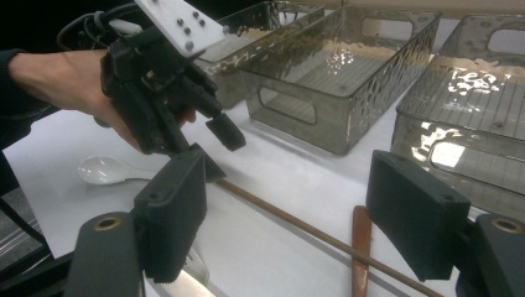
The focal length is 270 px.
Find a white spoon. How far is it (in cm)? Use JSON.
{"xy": [103, 170], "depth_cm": 32.5}
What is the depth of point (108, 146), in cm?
37.9
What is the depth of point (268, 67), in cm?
37.1
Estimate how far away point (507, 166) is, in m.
0.254
